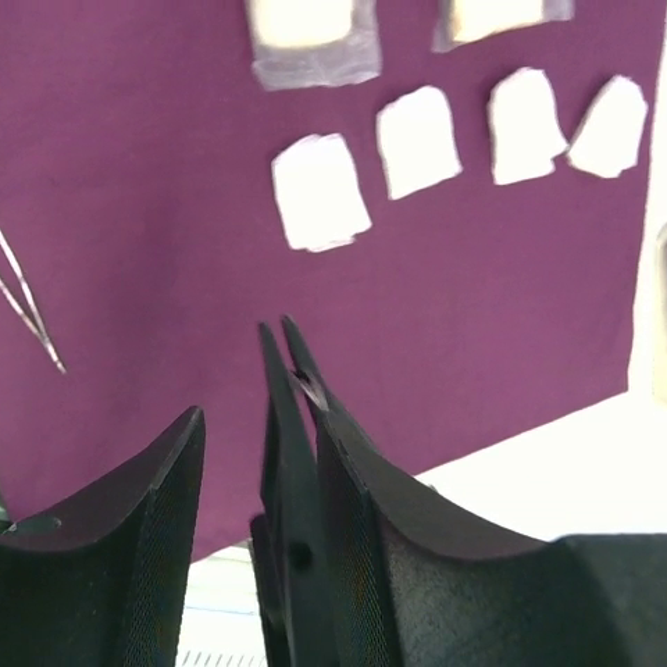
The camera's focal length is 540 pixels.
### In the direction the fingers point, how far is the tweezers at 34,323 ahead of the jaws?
15.1 cm more.

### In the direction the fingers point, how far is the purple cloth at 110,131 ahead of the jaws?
22.9 cm more.

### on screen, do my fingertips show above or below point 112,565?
The fingertips appear above point 112,565 in the image.

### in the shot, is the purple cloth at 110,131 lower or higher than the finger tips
In the shot, the purple cloth at 110,131 appears higher than the finger tips.

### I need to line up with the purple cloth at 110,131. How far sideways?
Maybe 9.4 cm to the left.

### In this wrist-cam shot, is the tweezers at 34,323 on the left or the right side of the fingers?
Going by the photo, left.

